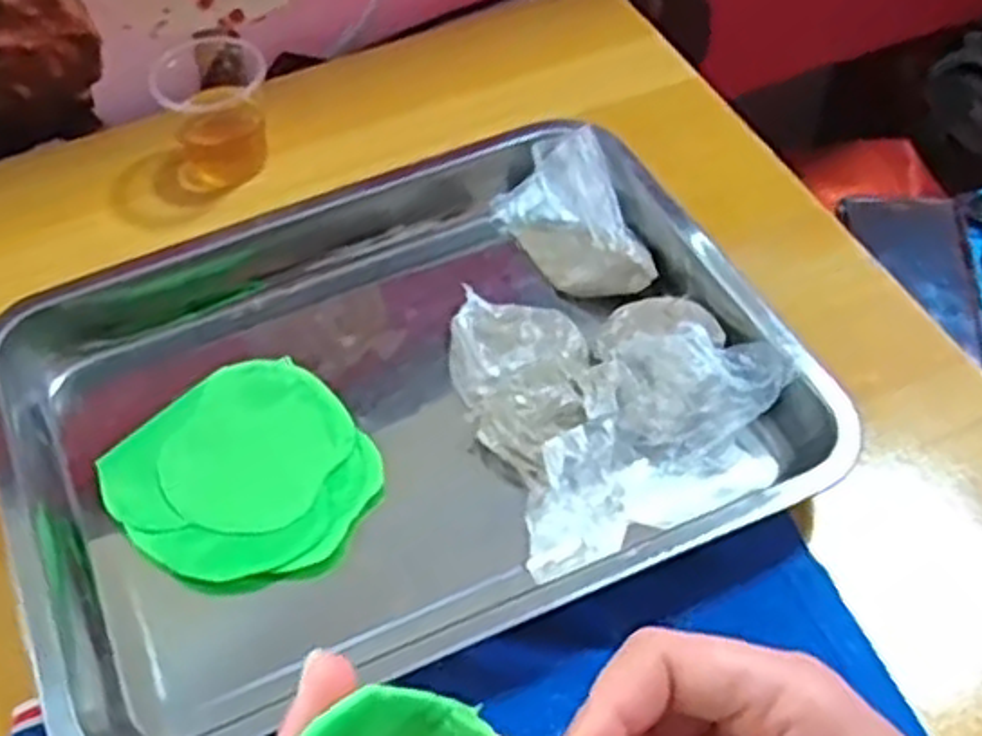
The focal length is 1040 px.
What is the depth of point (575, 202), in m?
0.529
